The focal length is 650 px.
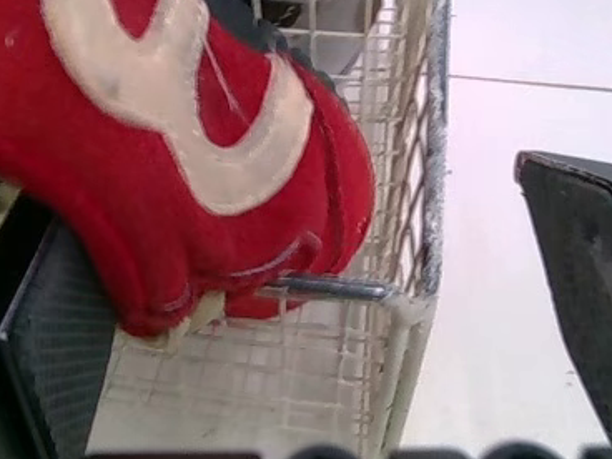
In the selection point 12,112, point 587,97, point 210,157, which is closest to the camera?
point 12,112

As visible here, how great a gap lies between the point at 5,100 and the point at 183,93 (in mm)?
24

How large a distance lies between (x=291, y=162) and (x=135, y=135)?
0.040 m

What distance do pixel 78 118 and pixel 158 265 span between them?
0.021m

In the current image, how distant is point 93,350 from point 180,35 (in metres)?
0.041

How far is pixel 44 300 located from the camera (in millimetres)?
67

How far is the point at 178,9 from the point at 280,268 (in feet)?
0.148

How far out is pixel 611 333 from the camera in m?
0.079

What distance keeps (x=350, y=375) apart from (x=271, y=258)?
13.8 centimetres

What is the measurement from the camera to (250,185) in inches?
3.81

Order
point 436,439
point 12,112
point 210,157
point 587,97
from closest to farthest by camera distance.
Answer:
point 12,112 → point 210,157 → point 436,439 → point 587,97

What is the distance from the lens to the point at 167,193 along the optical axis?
7.9 cm

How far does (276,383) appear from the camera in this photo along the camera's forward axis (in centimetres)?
23.1

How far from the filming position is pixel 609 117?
317 millimetres

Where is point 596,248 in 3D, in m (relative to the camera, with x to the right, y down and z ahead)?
(0.036, 0.002, 0.081)

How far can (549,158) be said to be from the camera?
0.098 m

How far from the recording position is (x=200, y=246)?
0.086m

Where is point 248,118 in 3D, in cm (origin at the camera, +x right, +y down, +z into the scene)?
(-0.9, -1.7, 9.8)

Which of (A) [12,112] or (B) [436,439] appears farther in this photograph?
(B) [436,439]

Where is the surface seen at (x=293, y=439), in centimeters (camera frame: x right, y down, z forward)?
(-0.4, 6.8, 21.9)

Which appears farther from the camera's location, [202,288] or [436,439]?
[436,439]

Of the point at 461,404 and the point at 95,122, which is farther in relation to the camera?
the point at 461,404

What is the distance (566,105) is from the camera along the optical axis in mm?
323
